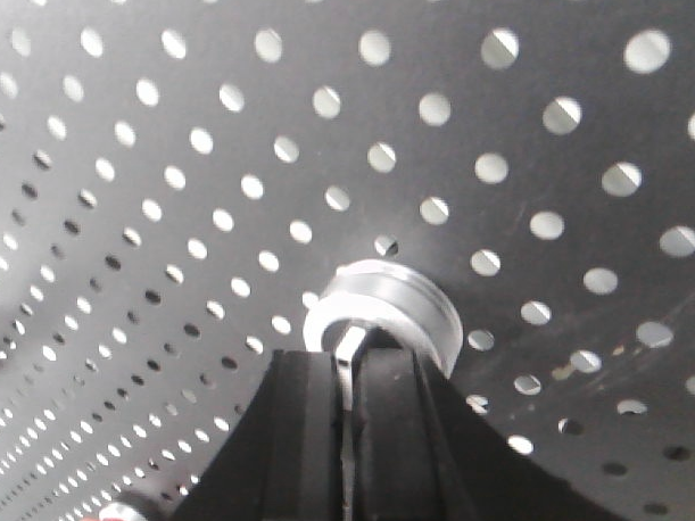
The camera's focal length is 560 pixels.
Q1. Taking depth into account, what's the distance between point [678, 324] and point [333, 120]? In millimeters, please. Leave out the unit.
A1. 93

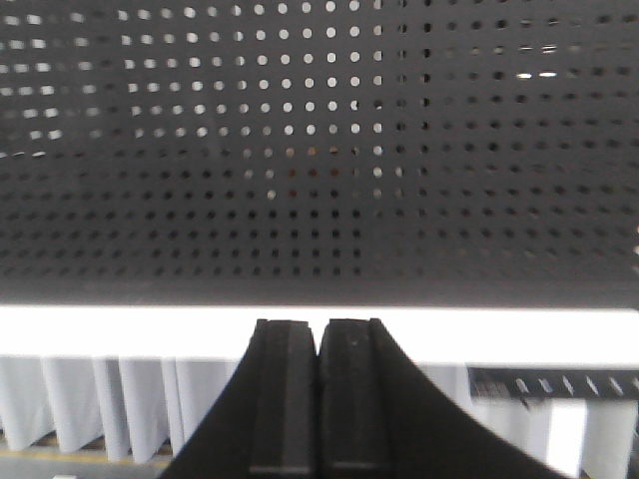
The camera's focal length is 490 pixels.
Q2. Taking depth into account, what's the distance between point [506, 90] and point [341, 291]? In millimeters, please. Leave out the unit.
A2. 196

